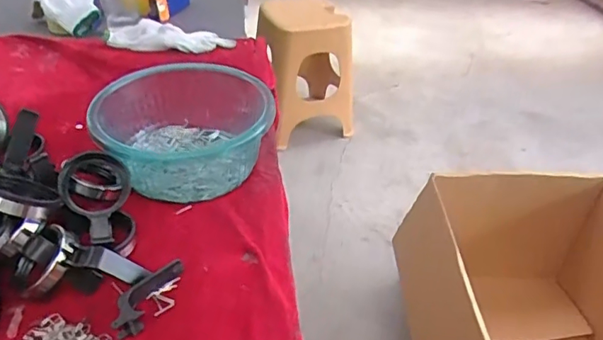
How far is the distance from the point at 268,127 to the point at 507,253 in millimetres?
1041

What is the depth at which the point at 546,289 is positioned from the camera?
1.575 m

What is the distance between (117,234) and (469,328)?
2.794ft

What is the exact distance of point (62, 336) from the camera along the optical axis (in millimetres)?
456

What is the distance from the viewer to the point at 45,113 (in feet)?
2.556

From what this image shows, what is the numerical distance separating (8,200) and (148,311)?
0.165 meters

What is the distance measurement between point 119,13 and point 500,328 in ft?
4.005

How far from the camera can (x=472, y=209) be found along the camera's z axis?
1356mm

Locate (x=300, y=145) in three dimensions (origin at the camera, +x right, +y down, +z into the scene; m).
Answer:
(-0.005, -0.105, 2.237)

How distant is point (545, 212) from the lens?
141.7 centimetres

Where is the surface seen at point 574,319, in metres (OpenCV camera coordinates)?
(0.787, 0.430, 1.507)

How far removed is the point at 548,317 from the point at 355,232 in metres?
0.616

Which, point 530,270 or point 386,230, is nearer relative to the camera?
point 530,270

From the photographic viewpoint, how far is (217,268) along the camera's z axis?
53.7 cm

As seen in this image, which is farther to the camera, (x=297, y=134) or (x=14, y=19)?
(x=297, y=134)

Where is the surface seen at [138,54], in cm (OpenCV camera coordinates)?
(-29.3, -20.6, 93.6)

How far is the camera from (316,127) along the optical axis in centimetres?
221.6

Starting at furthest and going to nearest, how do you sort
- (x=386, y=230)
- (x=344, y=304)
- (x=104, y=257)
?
(x=386, y=230)
(x=344, y=304)
(x=104, y=257)

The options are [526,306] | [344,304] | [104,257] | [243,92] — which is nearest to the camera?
[104,257]

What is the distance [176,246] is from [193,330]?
10.0cm

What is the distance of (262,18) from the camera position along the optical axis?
2115mm

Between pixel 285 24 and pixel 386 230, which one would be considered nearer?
pixel 386 230

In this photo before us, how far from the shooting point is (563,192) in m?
1.375
